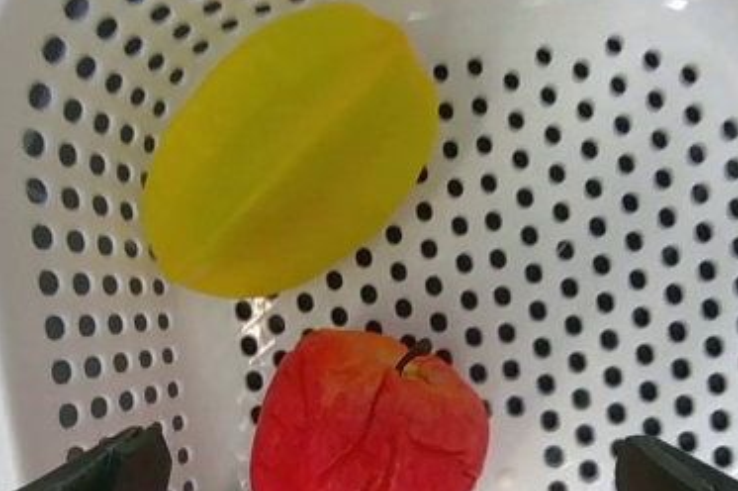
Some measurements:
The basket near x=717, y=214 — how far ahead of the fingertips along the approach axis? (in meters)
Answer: I'd say 0.101 meters.
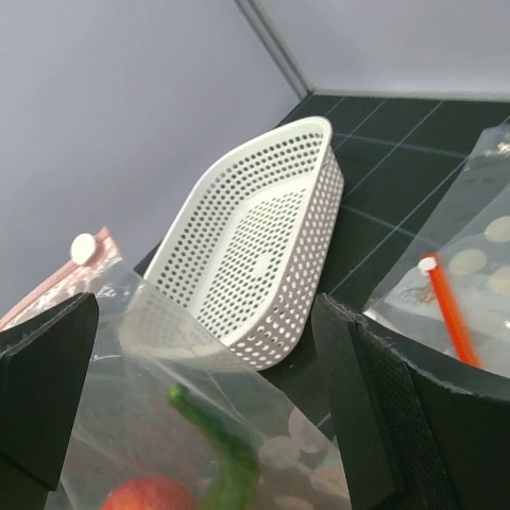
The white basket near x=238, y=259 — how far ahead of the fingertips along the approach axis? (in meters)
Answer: I'd say 0.289 meters.
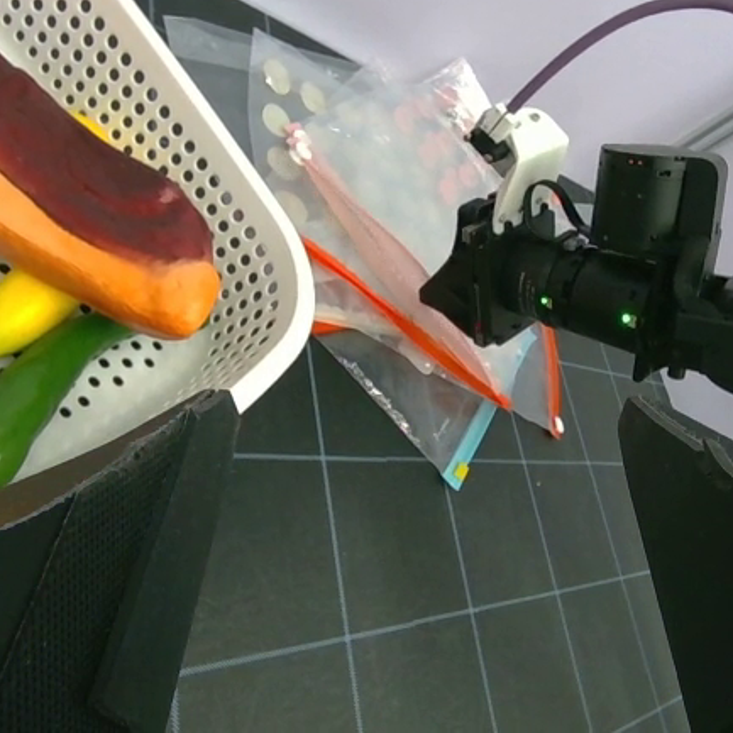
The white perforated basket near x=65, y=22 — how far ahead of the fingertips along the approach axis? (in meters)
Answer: I'd say 0.279 meters.
